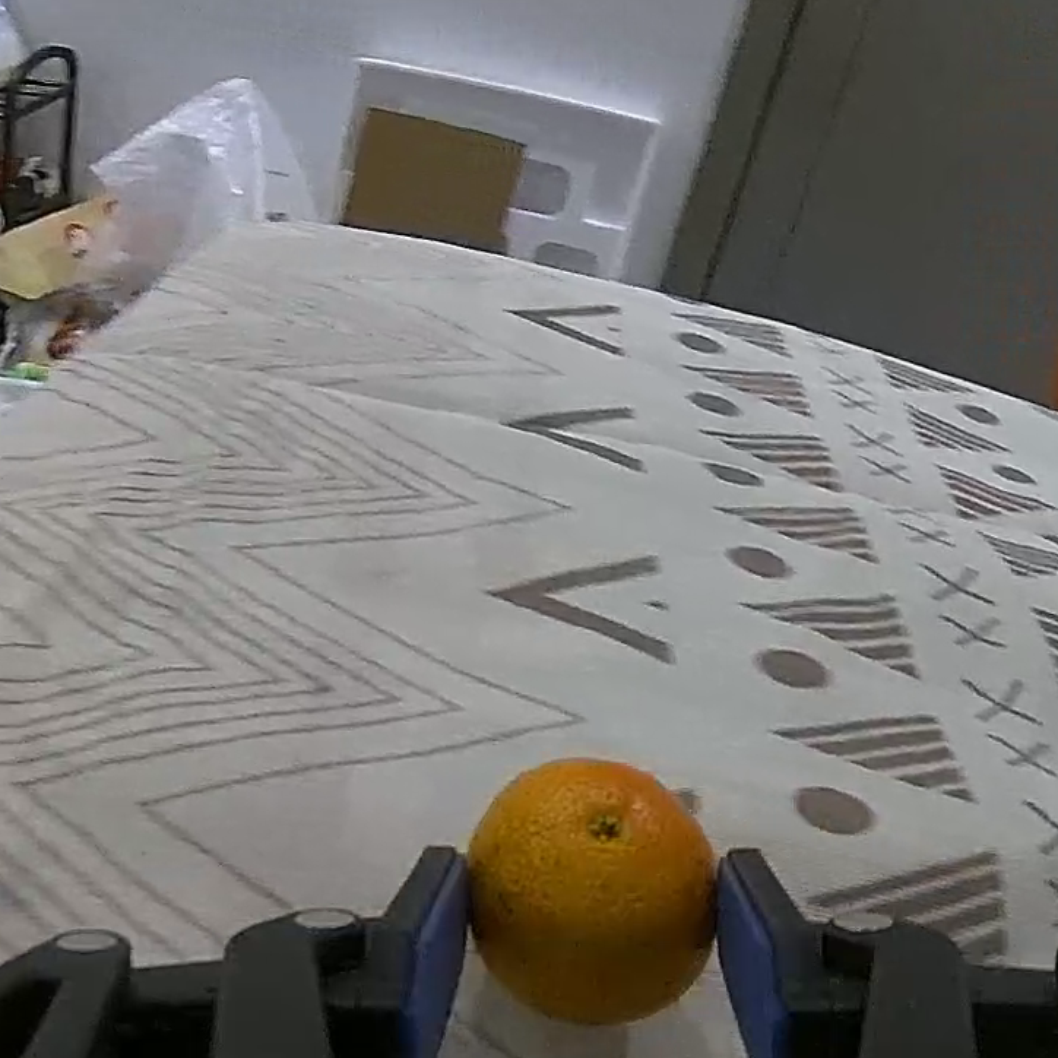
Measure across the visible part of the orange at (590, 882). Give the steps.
True span ~ 3.7 cm
Endpoints: (581, 1025), (598, 761)
Span in the image = sqrt((598 - 581)**2 + (1025 - 761)**2) = 265 px
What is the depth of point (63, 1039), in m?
0.074
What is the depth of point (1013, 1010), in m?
0.093
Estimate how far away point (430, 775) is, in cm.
21.0
